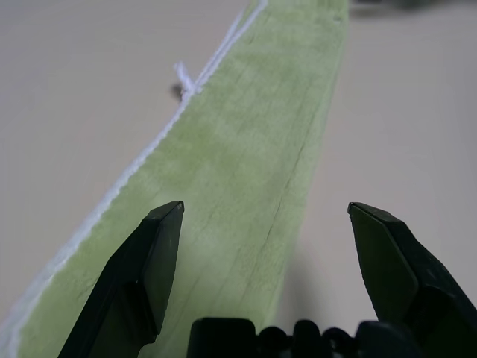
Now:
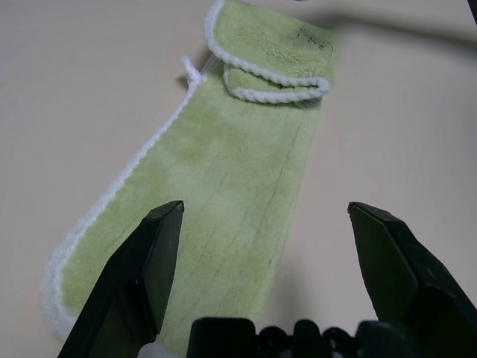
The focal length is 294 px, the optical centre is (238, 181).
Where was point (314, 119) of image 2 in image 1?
[320, 137]
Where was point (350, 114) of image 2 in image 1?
[363, 130]
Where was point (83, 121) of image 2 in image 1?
[65, 138]
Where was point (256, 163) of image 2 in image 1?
[250, 194]
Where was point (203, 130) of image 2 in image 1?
[194, 151]
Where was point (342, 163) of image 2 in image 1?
[351, 192]
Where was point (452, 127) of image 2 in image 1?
out of view
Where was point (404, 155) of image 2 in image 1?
[424, 182]
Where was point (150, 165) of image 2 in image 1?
[132, 194]
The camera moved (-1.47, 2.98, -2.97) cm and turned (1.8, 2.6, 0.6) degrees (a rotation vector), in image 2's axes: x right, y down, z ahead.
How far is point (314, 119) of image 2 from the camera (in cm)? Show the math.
Same point in image 1: (320, 137)
Lens distortion: small
Without the rotation = (320, 137) rotated by (-1.8, -2.6, -0.6) degrees = (305, 146)
Parallax in y = 146 - 119 = 27 px
Pixels from centre = 146 - 181 = -35 px
Depth = (focal length · move down - pixels from centre · move ahead) / parallax = (294 · 2.98 - (-35) · (-2.97)) / 27 = (876.12 - 103.95) / 27 = 772.17 / 27 = 28.6 cm
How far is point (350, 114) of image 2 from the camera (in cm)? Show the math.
Same point in image 1: (363, 130)
Lens distortion: small
Without the rotation = (363, 130) rotated by (-1.8, -2.6, -0.6) degrees = (346, 139)
Parallax in y = 139 - 114 = 25 px
Pixels from centre = 139 - 181 = -42 px
Depth = (focal length · move down - pixels from centre · move ahead) / parallax = (294 · 2.98 - (-42) · (-2.97)) / 25 = (876.12 - 124.74) / 25 = 751.38 / 25 = 30.1 cm
